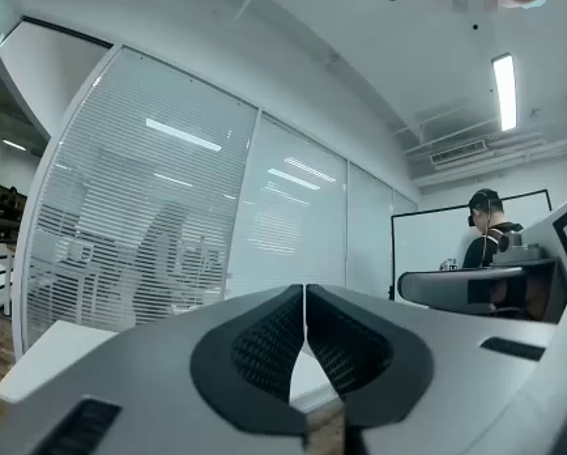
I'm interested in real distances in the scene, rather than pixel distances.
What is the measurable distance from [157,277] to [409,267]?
1.728 metres

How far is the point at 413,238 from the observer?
1.429 m

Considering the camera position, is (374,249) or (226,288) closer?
(226,288)

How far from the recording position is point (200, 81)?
3.659 feet

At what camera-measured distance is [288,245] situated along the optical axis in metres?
1.475

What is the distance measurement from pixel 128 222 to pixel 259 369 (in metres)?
1.142

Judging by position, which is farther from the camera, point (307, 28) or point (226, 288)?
point (307, 28)

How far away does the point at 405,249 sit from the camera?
1465mm

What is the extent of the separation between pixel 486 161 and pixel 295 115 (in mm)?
3392

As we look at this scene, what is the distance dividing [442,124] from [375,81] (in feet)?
5.126

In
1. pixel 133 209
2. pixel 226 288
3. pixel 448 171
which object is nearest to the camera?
pixel 133 209

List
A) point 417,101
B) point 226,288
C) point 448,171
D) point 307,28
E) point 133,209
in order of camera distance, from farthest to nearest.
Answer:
point 448,171 → point 417,101 → point 307,28 → point 226,288 → point 133,209

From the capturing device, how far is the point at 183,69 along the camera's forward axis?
1024 millimetres

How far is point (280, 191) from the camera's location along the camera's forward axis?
4.832 ft

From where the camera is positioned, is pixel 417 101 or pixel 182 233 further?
pixel 417 101

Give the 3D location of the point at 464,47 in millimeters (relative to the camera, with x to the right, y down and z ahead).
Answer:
(2072, -2002, 1114)

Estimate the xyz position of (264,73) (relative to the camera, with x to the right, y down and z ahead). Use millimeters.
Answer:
(-205, -1362, 1447)

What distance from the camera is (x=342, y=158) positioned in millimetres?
1995

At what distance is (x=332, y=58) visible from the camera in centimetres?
183.5

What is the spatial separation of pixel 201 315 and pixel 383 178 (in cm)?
294.1

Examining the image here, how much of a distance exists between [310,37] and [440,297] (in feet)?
8.886

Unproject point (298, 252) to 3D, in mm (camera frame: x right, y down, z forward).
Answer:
(113, 198, 1527)

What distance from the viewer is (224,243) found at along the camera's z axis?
1.196 meters
